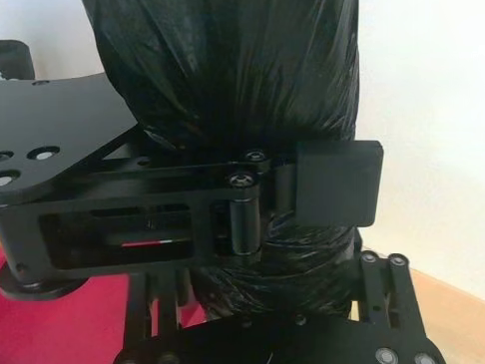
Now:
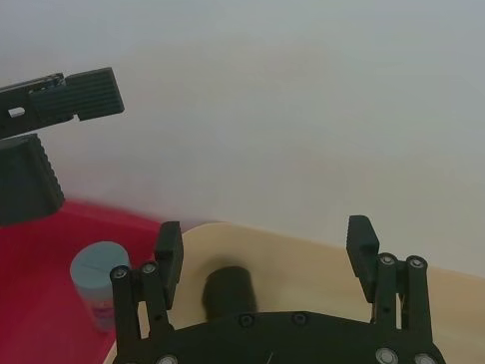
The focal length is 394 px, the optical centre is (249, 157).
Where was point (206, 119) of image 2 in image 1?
hidden
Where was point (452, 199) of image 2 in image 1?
out of view
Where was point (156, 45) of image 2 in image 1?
hidden
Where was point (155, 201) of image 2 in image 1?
hidden
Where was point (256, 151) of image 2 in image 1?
hidden
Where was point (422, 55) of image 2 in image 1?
out of view
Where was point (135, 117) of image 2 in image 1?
hidden
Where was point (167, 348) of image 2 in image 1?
on the gripper
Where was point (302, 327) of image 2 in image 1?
on the gripper
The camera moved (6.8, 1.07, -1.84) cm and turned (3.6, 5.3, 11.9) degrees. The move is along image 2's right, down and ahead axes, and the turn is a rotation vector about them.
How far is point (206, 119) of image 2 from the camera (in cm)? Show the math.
Match in image 1: hidden, so can't triangulate
Depth by eye ≈ 33.7 cm
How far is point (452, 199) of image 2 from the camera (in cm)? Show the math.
Match in image 1: out of view, so can't triangulate
Depth by eye ≈ 32.4 cm
